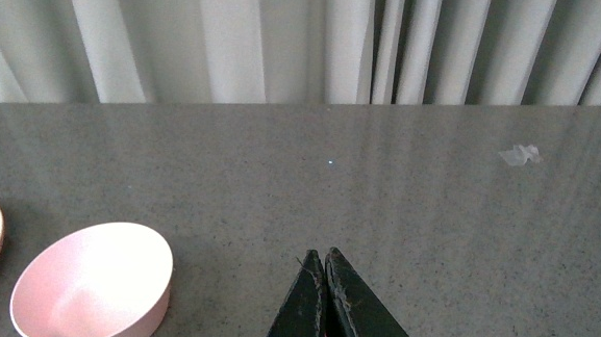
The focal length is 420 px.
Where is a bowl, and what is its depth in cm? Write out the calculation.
Location: (89, 300)
Opposite edges: (13, 293), (169, 293)
Apparent size = 169 − 13 = 156 px
Real size ≈ 11.8 cm
Depth = focal length × real size / apparent size = 420 × 11.8 / 156 = 31.8 cm
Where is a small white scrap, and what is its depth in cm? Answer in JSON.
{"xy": [520, 154], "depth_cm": 54.3}
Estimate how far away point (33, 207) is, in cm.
45.8
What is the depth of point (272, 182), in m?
0.49
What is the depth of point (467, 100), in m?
0.67
